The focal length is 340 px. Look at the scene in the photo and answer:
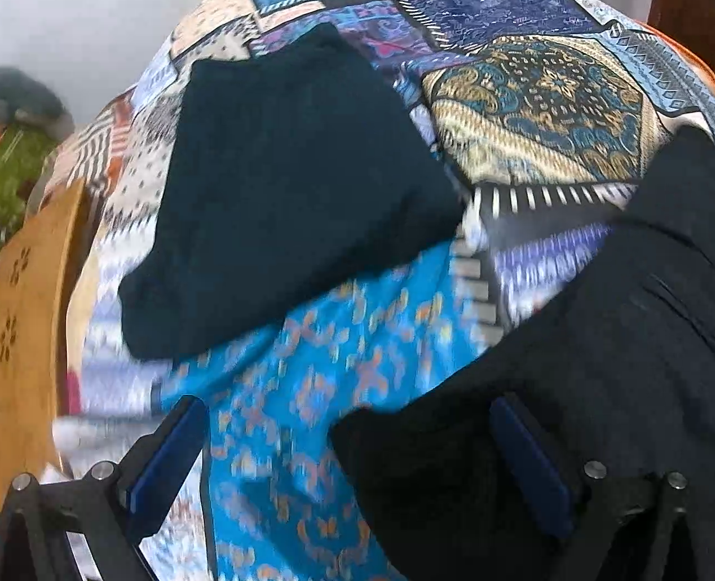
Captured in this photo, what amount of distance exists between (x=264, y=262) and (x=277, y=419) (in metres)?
0.096

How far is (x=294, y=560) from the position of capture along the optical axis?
0.151m

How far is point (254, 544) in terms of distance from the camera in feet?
0.529

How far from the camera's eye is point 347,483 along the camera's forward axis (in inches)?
6.14

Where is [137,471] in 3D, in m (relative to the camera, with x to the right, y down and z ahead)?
(-0.054, 0.044, 0.061)

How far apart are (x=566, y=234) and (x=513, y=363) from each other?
0.063 m

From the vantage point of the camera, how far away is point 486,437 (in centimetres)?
10.3

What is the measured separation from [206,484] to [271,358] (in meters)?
0.102

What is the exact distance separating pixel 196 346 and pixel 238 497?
10.4 centimetres

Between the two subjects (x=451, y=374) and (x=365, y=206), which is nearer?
(x=451, y=374)

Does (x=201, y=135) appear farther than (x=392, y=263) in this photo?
Yes

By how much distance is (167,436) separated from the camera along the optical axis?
0.261 feet

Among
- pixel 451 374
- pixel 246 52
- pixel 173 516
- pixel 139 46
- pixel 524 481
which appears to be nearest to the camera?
pixel 524 481

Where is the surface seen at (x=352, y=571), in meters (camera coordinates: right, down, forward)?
(-0.001, 0.151, 0.136)

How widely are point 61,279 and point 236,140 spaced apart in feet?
1.002

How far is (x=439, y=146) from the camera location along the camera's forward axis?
17.9 cm

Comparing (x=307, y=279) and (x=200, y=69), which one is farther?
(x=200, y=69)

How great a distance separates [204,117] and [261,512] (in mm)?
332

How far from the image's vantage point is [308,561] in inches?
5.82

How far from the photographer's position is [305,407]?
0.190 metres

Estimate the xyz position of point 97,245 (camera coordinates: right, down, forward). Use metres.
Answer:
(-0.272, -0.050, 0.278)

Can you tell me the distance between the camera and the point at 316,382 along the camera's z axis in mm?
192

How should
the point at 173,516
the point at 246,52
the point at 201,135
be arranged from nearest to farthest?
the point at 173,516 < the point at 201,135 < the point at 246,52
